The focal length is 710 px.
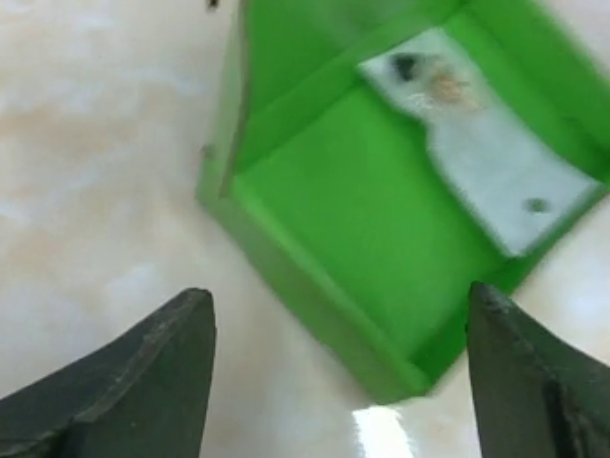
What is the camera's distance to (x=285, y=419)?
0.192 meters

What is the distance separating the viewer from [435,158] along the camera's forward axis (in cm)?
22.8

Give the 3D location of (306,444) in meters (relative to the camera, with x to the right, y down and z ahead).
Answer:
(0.001, 0.058, 0.192)

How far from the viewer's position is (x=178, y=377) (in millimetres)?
118

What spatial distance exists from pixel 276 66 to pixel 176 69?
6.1 cm

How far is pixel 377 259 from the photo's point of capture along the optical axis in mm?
211

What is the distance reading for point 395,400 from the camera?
0.612ft

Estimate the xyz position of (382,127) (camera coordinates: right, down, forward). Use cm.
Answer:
(2.5, -3.3, 22.7)

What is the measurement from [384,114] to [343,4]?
66 mm

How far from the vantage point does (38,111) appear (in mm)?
201

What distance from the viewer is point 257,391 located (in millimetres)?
192

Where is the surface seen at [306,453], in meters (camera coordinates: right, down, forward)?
(0.001, 0.060, 0.191)

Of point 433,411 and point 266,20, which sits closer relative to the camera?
point 266,20

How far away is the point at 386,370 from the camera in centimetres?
17.9

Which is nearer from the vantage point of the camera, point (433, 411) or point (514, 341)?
point (514, 341)

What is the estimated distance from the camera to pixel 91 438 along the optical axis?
7.9 centimetres

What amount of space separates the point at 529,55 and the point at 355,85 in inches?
2.50

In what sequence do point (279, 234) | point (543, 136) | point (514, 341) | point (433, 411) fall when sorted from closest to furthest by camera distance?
point (514, 341) → point (279, 234) → point (433, 411) → point (543, 136)

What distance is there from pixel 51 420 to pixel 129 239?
0.388ft

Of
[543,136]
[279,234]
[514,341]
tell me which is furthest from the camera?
[543,136]

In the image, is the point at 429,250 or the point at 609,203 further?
the point at 609,203

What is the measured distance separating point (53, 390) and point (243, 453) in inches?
4.04

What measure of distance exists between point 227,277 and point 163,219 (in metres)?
0.024
